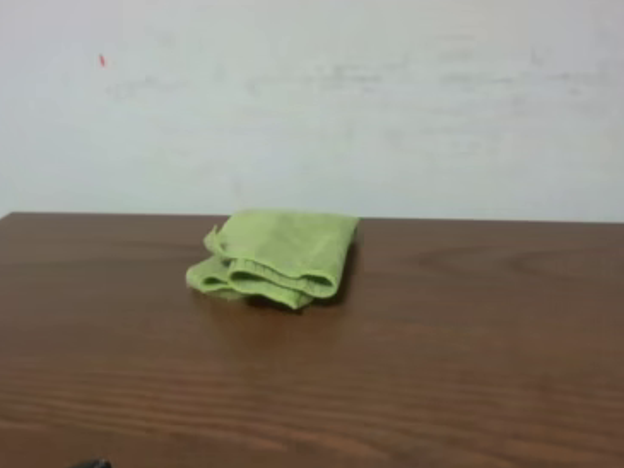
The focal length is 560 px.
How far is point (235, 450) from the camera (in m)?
0.336
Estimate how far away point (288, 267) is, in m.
0.462
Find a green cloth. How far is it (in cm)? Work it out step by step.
Pixel: (279, 250)
Endpoints: (205, 244), (342, 265)
Size in pixels = √((342 − 205)² + (265 − 244)²) = 139 px
Real size ≈ 12.5 cm
Depth = focal length × real size / size in pixels = 560 × 12.5 / 139 = 50.4 cm
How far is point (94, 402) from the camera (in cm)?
38.0
